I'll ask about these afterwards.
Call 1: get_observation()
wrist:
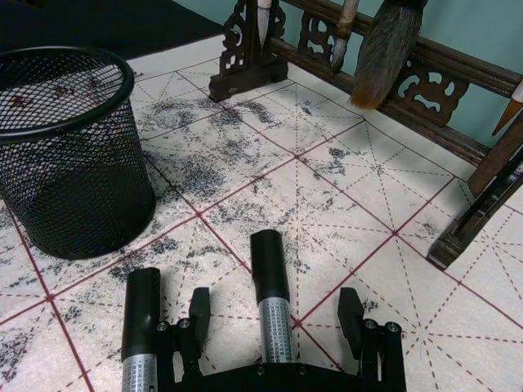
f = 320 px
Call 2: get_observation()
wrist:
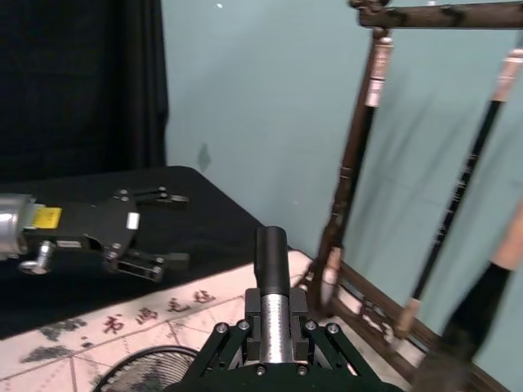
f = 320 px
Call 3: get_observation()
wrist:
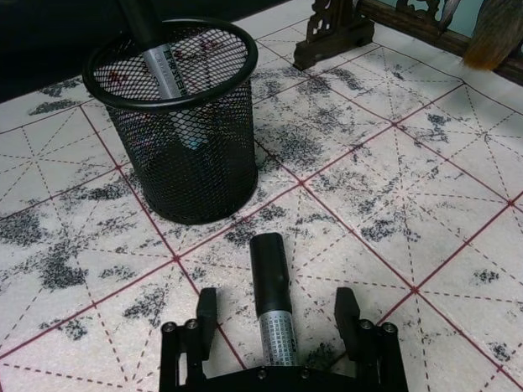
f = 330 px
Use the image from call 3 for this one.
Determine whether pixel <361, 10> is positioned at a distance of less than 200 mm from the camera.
no
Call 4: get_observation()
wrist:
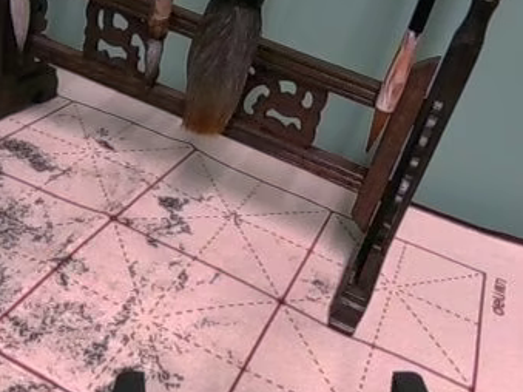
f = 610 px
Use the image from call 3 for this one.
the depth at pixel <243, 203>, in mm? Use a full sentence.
From the lens, pixel <243, 203> is about 228 mm away.
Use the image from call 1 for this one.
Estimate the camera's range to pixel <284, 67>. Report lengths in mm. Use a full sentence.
From the look of it, pixel <284, 67> is 364 mm from the camera.
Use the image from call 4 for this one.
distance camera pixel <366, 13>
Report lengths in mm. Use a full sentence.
Pixel <366, 13> lies at roughly 388 mm from the camera.
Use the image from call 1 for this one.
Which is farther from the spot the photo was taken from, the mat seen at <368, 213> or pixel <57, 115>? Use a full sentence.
Of the two, the mat seen at <368, 213> and pixel <57, 115>, the farther is the mat seen at <368, 213>.
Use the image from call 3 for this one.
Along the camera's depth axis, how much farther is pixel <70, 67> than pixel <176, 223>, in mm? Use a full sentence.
Taking pixel <176, 223> as the reference, pixel <70, 67> is farther away by 128 mm.
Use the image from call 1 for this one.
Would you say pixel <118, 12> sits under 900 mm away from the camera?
yes
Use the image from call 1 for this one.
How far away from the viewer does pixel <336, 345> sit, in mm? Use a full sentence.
The estimated depth of pixel <336, 345> from the camera is 175 mm.
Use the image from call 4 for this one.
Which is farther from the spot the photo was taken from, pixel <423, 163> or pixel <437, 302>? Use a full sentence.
Checking pixel <423, 163> against pixel <437, 302>, the farther from the camera turns out to be pixel <437, 302>.
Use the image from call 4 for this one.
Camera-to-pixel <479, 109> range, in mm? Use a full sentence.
Pixel <479, 109> lies at roughly 389 mm from the camera.
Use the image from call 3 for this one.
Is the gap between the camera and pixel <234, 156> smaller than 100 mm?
no
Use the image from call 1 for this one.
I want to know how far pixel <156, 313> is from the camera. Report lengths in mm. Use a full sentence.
Pixel <156, 313> is at a depth of 162 mm.
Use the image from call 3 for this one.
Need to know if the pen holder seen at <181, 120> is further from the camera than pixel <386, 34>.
no
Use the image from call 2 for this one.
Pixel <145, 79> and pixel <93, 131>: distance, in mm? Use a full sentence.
Measured point to point, pixel <145, 79> and pixel <93, 131> are 196 mm apart.
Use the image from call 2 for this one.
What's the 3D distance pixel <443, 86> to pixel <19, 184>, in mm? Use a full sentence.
Measured in 3D, the distance from pixel <443, 86> to pixel <19, 184> is 775 mm.
